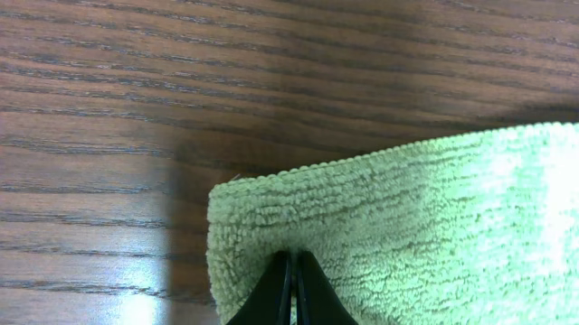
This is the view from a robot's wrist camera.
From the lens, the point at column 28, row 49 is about 8 cm away.
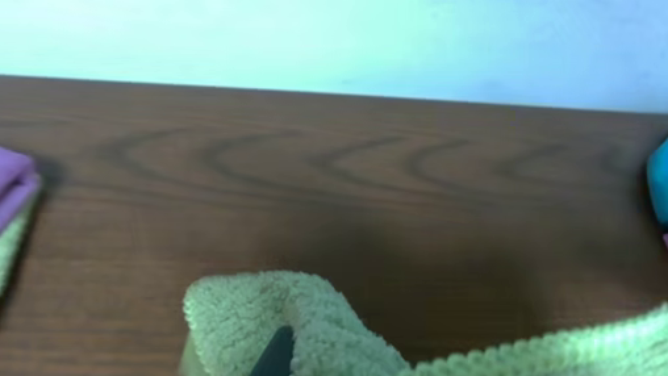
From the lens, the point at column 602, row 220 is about 45 cm away.
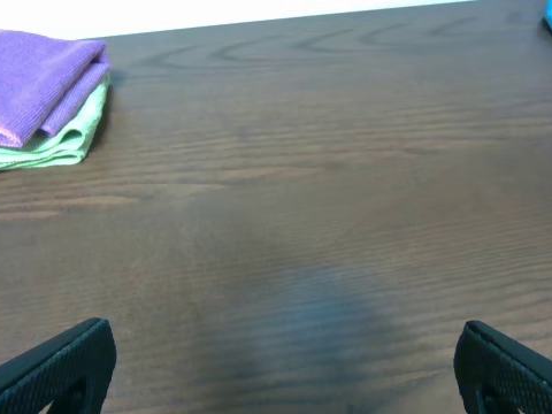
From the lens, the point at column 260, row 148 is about 35 cm away.
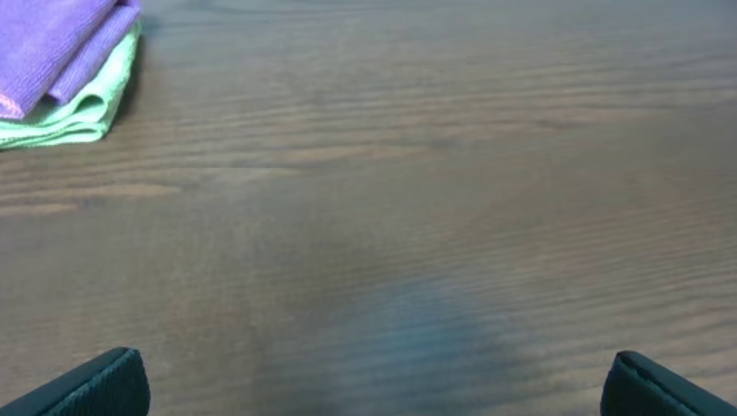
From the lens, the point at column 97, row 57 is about 36 cm away.
